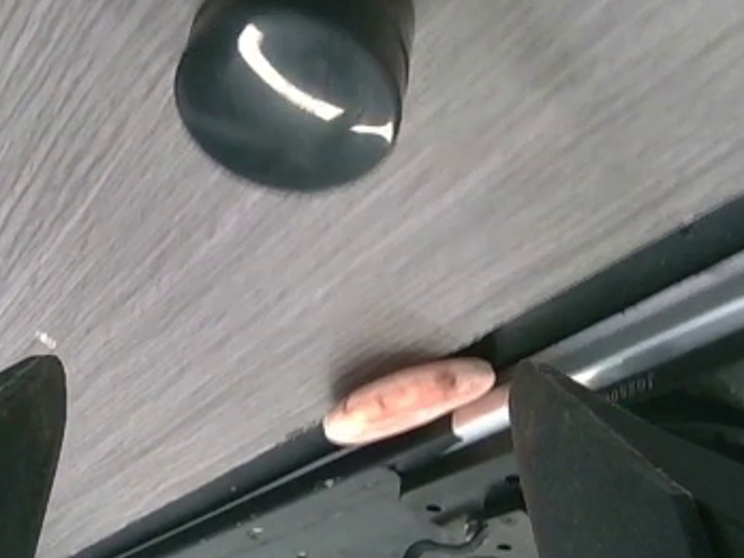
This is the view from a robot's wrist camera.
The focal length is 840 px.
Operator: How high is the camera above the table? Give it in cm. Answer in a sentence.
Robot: The camera is at 16.1 cm.
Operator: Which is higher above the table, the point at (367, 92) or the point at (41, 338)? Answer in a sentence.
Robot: It's the point at (367, 92).
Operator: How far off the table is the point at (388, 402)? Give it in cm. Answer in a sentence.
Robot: It's 1.5 cm up.
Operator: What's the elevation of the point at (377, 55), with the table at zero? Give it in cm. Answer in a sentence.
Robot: Its height is 3.0 cm.
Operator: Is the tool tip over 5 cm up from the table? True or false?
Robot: true
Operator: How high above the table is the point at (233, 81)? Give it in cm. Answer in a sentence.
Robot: It's 3.3 cm up.
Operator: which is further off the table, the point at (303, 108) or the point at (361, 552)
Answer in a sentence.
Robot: The point at (303, 108) is higher.
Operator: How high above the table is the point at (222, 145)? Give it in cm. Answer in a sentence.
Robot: Its height is 3.2 cm.
